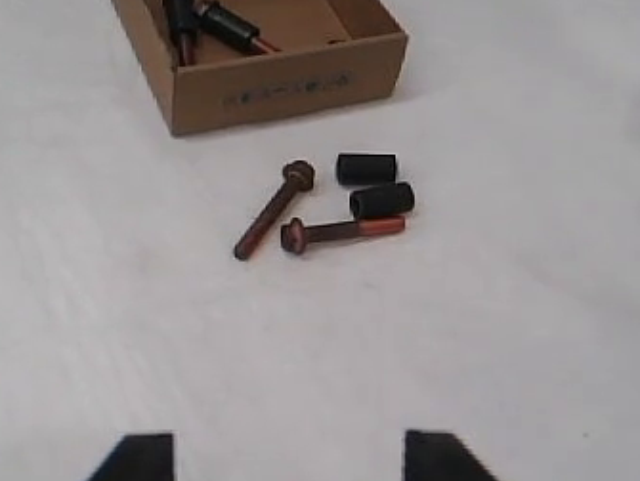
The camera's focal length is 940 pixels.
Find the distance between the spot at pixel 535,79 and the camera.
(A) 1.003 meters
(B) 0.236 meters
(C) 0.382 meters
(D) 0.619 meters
(D)
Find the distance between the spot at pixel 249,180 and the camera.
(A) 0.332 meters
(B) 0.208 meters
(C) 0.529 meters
(C)
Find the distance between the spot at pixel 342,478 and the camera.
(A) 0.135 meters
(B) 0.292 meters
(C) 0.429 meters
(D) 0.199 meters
(C)
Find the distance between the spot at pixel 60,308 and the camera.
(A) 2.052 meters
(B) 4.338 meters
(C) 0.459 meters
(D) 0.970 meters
(C)
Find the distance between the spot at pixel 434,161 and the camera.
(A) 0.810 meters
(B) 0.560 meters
(B)
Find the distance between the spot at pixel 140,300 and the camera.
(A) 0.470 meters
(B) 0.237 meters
(A)
